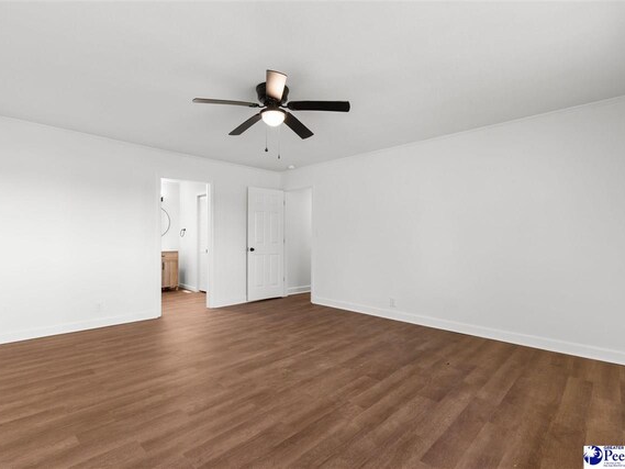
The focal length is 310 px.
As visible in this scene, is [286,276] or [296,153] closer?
[296,153]

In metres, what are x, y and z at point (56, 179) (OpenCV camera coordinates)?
(-3.34, -0.72, 3.96)

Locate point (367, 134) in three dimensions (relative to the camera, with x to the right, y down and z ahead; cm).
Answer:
(74, -136, 430)

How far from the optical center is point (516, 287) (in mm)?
3843

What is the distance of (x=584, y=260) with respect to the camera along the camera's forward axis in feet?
11.3

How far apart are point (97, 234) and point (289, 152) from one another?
3.07 metres

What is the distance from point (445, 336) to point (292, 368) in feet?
7.15

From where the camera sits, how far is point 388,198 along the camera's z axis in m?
5.02

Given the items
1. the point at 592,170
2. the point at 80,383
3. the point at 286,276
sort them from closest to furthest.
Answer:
the point at 80,383 < the point at 592,170 < the point at 286,276

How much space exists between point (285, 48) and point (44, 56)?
189 cm

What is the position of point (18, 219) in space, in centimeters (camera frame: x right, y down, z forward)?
(-358, -19, 368)

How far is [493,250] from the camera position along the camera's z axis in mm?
4017

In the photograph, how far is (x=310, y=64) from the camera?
2.51 metres

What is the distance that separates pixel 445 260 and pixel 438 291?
444mm

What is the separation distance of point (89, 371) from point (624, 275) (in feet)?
17.4

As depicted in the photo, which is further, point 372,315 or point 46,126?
point 372,315

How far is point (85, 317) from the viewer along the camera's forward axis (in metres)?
4.16

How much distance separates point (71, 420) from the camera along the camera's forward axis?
2.09 m

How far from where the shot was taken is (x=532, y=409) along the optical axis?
93.3 inches

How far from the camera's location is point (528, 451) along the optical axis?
1.90 m

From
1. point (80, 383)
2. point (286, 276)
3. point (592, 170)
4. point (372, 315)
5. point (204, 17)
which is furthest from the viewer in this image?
point (286, 276)

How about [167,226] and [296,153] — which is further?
[167,226]

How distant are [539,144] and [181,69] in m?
3.89
